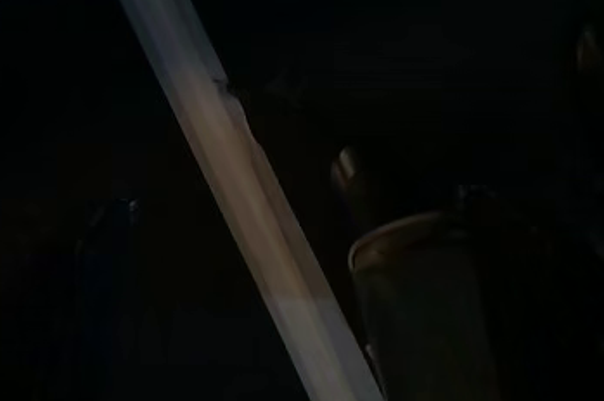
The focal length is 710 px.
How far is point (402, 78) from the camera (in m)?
0.633
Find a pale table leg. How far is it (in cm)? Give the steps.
Location: (241, 201)
Opposite edges: (237, 246), (295, 219)
Size in pixels = sqrt((295 - 237)^2 + (246 - 219)^2) = 64 px
Physical size ≈ 5.8 cm
Distance = focal length * physical size / size in pixels = 710 * 5.8 / 64 = 64.3 cm
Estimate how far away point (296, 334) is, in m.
0.633
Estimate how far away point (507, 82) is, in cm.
62.9
